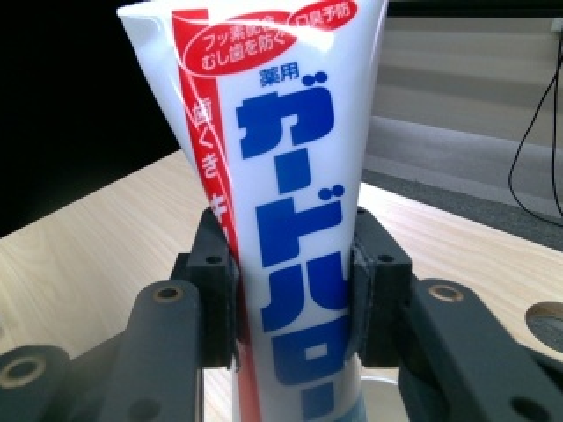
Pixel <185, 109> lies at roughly 0.074 meters from the camera.
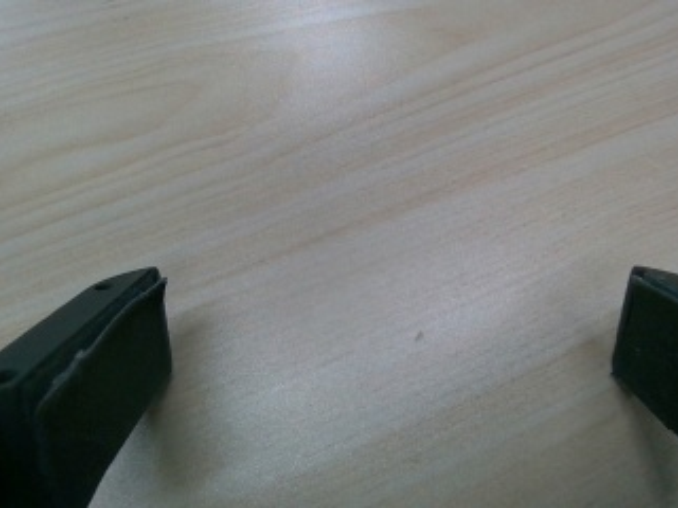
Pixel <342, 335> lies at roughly 0.111 meters from the camera.
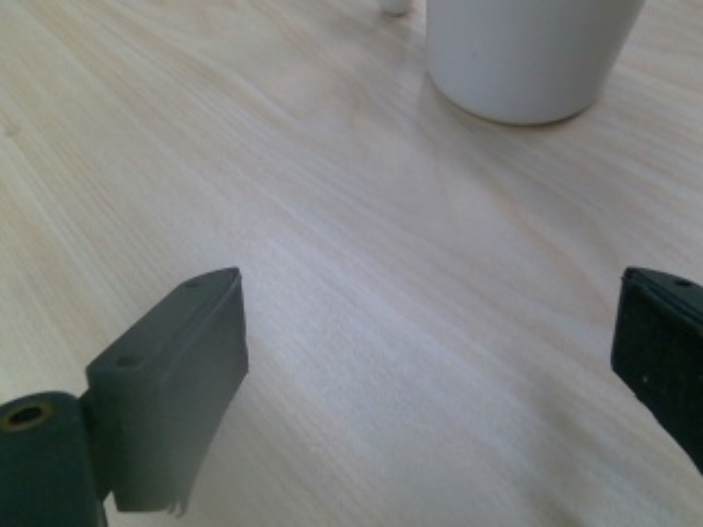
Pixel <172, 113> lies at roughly 0.194 meters from the camera.
